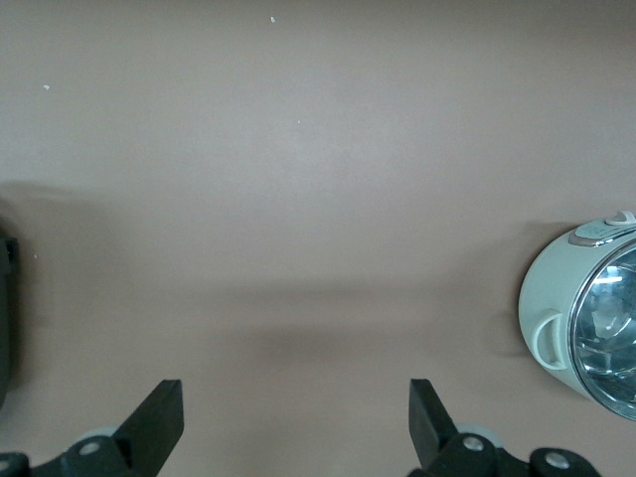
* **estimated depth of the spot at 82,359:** 593 mm.
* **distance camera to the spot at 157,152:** 556 mm.
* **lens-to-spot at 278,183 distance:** 563 mm.
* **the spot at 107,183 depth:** 560 mm.
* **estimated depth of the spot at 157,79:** 541 mm.
